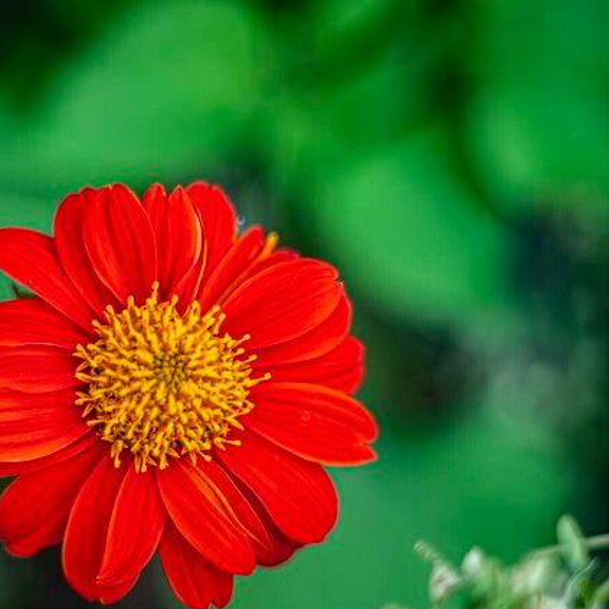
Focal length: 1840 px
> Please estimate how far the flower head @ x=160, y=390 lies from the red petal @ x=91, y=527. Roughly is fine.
Approx. 3 cm.
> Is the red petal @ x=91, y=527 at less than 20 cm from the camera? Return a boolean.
False
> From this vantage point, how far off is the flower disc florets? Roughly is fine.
Approx. 31 cm.
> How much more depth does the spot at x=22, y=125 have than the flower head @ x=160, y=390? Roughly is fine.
Approx. 15 cm.
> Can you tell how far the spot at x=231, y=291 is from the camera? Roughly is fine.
Approx. 30 cm.
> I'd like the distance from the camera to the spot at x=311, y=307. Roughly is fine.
Approx. 29 cm.
